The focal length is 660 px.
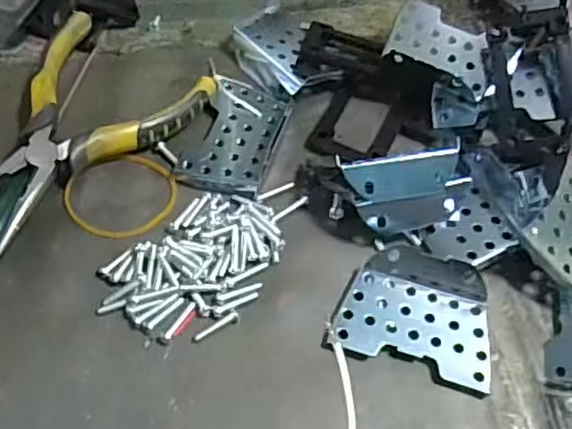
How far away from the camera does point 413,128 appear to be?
0.37 metres

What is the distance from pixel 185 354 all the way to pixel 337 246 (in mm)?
92

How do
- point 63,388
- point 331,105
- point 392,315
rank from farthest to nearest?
point 331,105, point 392,315, point 63,388

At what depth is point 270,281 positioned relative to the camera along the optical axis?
0.32 meters

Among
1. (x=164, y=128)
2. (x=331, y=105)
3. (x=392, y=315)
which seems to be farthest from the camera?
(x=331, y=105)

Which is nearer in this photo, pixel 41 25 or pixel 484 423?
pixel 484 423

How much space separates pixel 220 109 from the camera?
0.36 meters

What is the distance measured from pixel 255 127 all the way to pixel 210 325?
11.5 centimetres

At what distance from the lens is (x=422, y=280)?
0.32 metres

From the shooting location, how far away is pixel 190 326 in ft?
0.98

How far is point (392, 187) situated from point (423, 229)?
0.098 ft

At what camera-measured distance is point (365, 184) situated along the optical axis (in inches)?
12.45

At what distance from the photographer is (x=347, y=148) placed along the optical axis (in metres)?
0.36

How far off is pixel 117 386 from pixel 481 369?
0.522ft

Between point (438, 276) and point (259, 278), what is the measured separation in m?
0.09

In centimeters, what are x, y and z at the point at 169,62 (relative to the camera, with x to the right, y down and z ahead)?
(-7.0, -9.1, 38.9)

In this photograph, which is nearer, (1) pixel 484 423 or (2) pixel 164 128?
(1) pixel 484 423

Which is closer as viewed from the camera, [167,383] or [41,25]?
[167,383]

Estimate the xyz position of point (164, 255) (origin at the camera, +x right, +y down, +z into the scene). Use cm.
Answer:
(-5.8, 1.9, 31.0)

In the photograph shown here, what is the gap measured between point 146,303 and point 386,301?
11.1 centimetres

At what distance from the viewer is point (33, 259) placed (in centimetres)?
31.0

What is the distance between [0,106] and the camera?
36.3 cm

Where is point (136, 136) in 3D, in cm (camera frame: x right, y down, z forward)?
(-7.9, -4.1, 33.8)
